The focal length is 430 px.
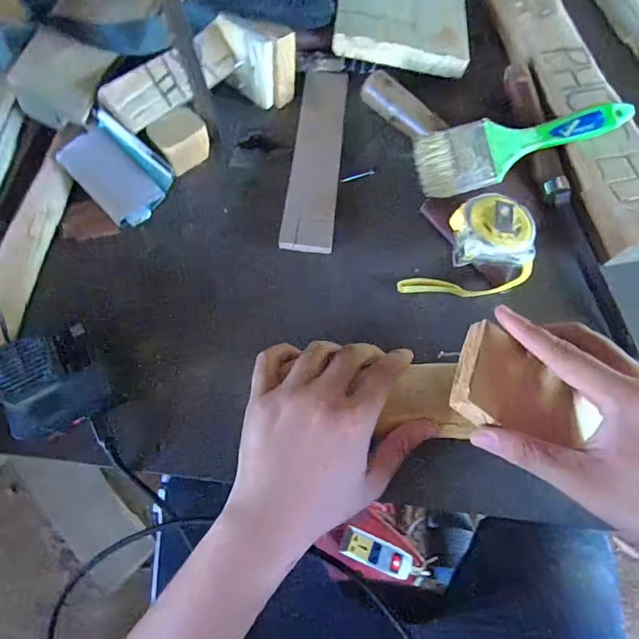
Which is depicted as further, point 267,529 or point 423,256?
point 423,256

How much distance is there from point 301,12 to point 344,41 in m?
0.050

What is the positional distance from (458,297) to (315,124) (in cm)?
23.3

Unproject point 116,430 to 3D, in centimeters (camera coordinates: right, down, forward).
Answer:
(-15.6, 8.5, 33.3)

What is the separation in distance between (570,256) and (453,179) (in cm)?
12.8

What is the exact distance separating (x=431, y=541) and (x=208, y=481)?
2.680ft

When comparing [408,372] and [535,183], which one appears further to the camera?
[535,183]

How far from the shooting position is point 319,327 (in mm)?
377

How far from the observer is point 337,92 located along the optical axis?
1.558 ft

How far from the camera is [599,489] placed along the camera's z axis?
0.246m

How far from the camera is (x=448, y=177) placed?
0.413 meters

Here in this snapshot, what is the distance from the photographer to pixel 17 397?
1.007 ft

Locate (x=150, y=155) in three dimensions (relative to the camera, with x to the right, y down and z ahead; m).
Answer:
(-0.156, -0.151, 0.398)

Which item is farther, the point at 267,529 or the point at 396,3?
the point at 396,3

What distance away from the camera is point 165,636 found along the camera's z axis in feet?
0.840

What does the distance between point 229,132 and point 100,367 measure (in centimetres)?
26.6

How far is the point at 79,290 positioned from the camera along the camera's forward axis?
0.360 m

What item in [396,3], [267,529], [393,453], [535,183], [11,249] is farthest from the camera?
[396,3]

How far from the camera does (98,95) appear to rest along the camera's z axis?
384 mm

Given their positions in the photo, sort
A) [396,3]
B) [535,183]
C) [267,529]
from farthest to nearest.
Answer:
1. [396,3]
2. [535,183]
3. [267,529]

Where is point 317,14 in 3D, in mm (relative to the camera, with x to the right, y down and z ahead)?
(-2, -310, 441)

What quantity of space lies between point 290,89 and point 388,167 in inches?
5.17

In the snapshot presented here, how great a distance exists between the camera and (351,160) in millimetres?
441
